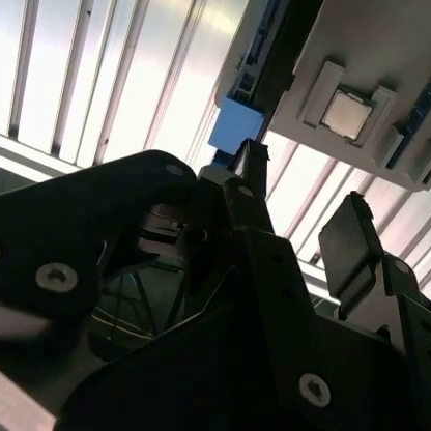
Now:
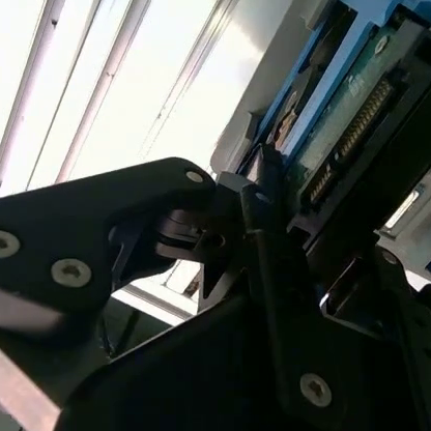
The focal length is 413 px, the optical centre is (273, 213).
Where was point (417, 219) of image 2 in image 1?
[375, 128]
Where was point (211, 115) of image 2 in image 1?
[209, 67]
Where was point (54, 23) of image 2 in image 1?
[89, 13]
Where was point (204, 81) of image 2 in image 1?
[201, 40]
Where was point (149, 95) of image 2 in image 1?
[162, 57]
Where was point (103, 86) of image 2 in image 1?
[128, 54]
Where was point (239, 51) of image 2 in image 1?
[223, 14]
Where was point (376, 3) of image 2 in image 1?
out of view
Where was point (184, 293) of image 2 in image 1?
hidden
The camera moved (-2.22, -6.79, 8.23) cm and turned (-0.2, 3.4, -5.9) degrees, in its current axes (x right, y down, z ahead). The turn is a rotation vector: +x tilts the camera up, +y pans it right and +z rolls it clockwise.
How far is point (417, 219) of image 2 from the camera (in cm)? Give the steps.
Same point in image 1: (375, 128)
Lens distortion: small
Corrected for the turn = (375, 128) rotated by (0.2, -3.4, 5.9) degrees = (358, 137)
Parallax in y = 137 − 219 = -82 px
Pixels from centre = 137 − 213 = -76 px
Depth = (focal length × move down − pixels from centre × move ahead) / parallax = (413 × (-6.79) − (-76) × 8.23) / (-82) = (-2804.27 − (-625.48)) / (-82) = -2178.79 / (-82) = 26.6 cm
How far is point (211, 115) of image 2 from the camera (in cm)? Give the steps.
Same point in image 1: (209, 67)
Lens distortion: small
Corrected for the turn = (209, 67) rotated by (0.2, -3.4, 5.9) degrees = (199, 57)
Parallax in y = 57 − 115 = -58 px
Pixels from centre = 57 − 213 = -156 px
Depth = (focal length × move down − pixels from centre × move ahead) / parallax = (413 × (-6.79) − (-156) × 8.23) / (-58) = (-2804.27 − (-1283.88)) / (-58) = -1520.39 / (-58) = 26.2 cm
